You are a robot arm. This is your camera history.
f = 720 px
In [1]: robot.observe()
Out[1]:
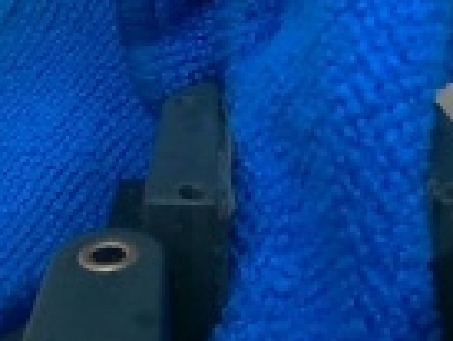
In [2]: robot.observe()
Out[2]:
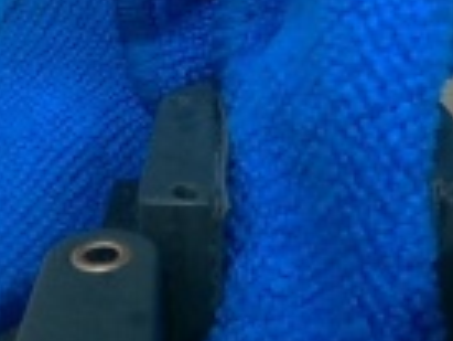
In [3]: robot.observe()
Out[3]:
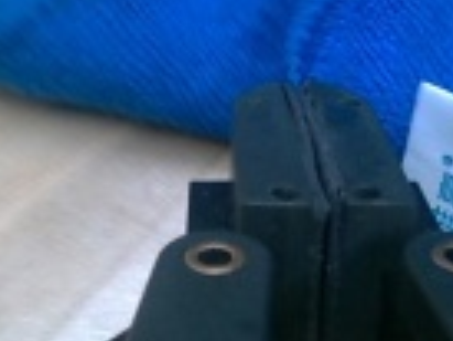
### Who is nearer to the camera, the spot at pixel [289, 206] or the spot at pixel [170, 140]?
The nearer to the camera, of the spot at pixel [289, 206] and the spot at pixel [170, 140], is the spot at pixel [289, 206].

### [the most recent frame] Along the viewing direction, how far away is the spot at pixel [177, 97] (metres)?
In camera coordinates, the spot at pixel [177, 97] has a depth of 0.111 metres.

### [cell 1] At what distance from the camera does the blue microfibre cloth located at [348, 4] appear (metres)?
The range from the camera to the blue microfibre cloth located at [348, 4] is 0.082 metres.

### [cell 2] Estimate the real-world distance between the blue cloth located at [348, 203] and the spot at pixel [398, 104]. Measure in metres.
Measured point to point, the blue cloth located at [348, 203] and the spot at pixel [398, 104] are 0.012 metres apart.

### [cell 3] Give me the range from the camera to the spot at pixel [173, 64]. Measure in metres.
From the look of it, the spot at pixel [173, 64] is 0.105 metres from the camera.

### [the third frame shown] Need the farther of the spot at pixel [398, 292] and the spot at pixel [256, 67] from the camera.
Given the spot at pixel [398, 292] and the spot at pixel [256, 67], the farther one from the lens is the spot at pixel [256, 67].

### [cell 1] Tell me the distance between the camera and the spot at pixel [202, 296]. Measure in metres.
The scene depth at the spot at pixel [202, 296] is 0.080 metres.

